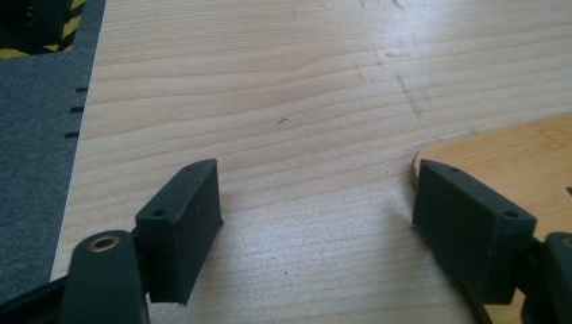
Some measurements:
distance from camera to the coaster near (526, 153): 9.7 cm
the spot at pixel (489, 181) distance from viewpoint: 9.3 cm
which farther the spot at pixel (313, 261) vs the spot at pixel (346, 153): the spot at pixel (346, 153)
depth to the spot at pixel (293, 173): 11.7 cm
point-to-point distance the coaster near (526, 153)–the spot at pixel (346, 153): 6.1 cm
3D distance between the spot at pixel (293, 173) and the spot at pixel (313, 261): 3.4 cm
